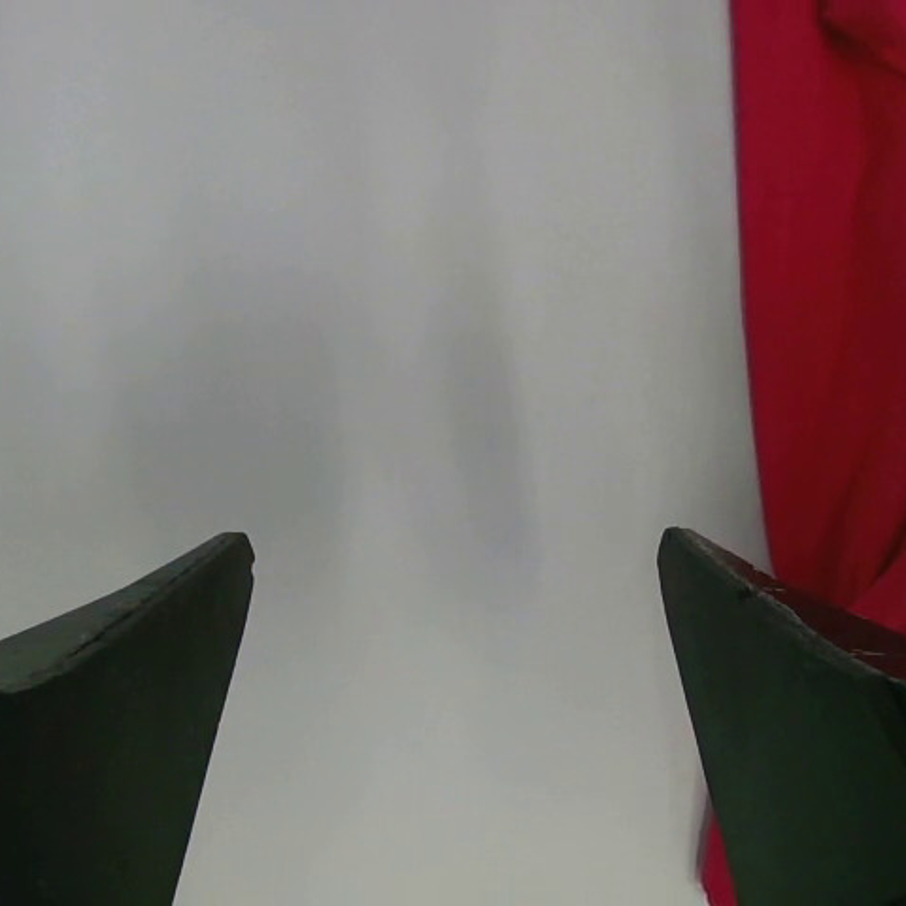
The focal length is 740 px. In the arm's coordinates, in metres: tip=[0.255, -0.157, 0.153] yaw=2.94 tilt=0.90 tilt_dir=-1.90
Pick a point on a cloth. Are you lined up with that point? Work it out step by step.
Cloth: at (897, 121)
Spot straight below the gripper: (396, 506)
Offset right in the picture ≈ 0.206 m
Offset up in the picture ≈ 0.157 m
Picture right, in the arm's axes = (cos(yaw), sin(yaw)) = (cos(2.94), sin(2.94)) = (-0.980, 0.200)
Picture up, in the arm's axes = (-sin(yaw), cos(yaw)) = (-0.200, -0.980)
Move = offset right * picture right + offset up * picture up = 0.206 * (-0.980, 0.200) + 0.157 * (-0.200, -0.980) = (-0.233, -0.113) m
New position = tip + move = (0.255, -0.157) + (-0.233, -0.113) = (0.022, -0.270) m
Length of the move = sqrt((-0.233)^2 + (-0.113)^2) = 0.259 m
Lined up (within 0.02 m)? 0.259 >= 0.02, so no
